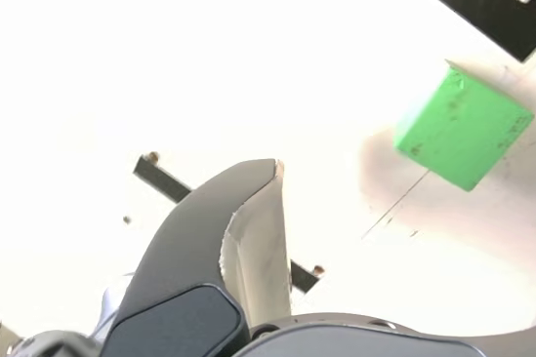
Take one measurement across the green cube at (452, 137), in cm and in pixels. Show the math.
Physical size ≈ 4.2 cm
Edges: (432, 172), (486, 82)
Size in pixels = √((486 − 432)² + (172 − 82)²) = 105 px
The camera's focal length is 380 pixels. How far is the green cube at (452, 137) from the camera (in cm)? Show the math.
Distance from the camera = focal length × physical size / size in pixels = 380 × 4.2 / 105 = 15.2 cm
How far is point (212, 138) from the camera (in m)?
0.239
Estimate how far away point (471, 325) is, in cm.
24.4
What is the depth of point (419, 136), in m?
0.164
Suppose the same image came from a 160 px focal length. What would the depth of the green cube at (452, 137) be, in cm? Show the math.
Distance from the camera = focal length × physical size / size in pixels = 160 × 4.2 / 105 = 6.4 cm
